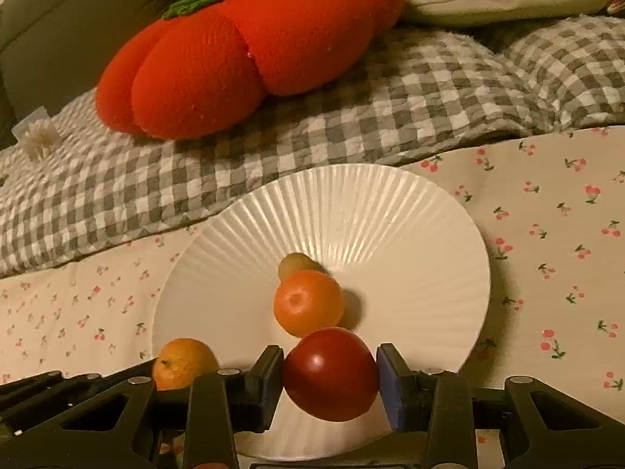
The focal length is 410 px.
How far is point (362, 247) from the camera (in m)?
0.277
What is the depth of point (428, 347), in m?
0.199
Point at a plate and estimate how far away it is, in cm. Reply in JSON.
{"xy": [399, 244], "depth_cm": 26.0}
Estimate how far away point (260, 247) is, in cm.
29.4
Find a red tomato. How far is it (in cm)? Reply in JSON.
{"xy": [329, 375], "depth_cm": 12.6}
